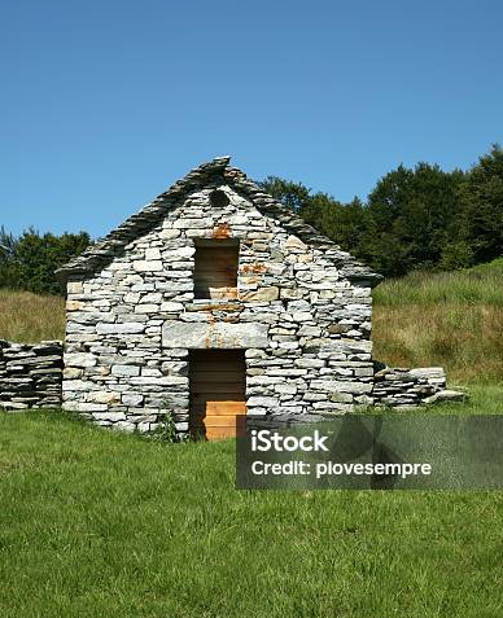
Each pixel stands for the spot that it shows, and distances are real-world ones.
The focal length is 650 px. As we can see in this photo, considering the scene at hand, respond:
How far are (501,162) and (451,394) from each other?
31833mm

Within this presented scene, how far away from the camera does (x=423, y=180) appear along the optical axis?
4777cm

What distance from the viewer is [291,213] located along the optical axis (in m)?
12.9

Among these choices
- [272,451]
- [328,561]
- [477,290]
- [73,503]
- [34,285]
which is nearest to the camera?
[328,561]

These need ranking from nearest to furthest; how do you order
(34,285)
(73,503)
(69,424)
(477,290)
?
1. (73,503)
2. (69,424)
3. (477,290)
4. (34,285)

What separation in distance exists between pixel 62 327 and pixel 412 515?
51.2ft

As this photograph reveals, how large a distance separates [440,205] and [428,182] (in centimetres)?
275

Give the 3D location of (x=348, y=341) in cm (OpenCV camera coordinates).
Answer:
(187, 63, 1256)

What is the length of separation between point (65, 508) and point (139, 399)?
598 cm

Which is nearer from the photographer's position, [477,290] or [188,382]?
[188,382]

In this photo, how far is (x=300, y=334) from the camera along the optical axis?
1256 centimetres

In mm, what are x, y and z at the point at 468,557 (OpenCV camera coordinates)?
(1709, 1960, 5104)

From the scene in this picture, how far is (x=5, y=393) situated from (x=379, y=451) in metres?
8.14

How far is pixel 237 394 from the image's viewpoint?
12.9m

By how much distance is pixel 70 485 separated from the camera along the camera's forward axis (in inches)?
288

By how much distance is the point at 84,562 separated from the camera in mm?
4966

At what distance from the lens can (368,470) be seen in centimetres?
738

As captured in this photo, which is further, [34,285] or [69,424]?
[34,285]

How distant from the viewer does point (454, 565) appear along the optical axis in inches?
195

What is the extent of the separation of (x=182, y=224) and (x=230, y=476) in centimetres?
653

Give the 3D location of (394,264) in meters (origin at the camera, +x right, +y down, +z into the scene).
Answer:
(9.46, -2.91, 43.10)

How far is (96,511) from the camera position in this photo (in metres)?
6.28
